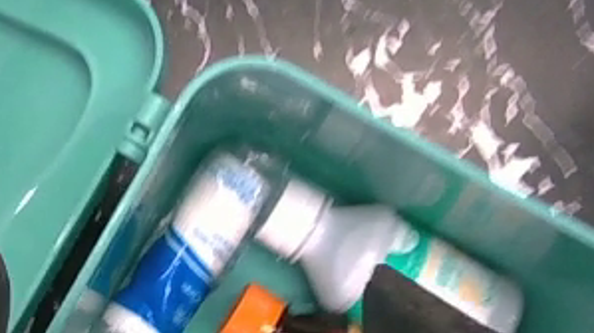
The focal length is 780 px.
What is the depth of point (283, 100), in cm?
24.0
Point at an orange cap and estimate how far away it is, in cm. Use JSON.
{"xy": [251, 324], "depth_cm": 29.4}
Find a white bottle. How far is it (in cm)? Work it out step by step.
Pixel: (338, 244)
Endpoints: (263, 227), (520, 312)
Apparent size = √((520 − 263)² + (312 − 227)²) = 271 px
Physical size ≈ 10.1 cm
Depth = focal length × physical size / apparent size = 780 × 10.1 / 271 = 29.1 cm
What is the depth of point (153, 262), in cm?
29.8
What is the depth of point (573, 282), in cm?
25.1
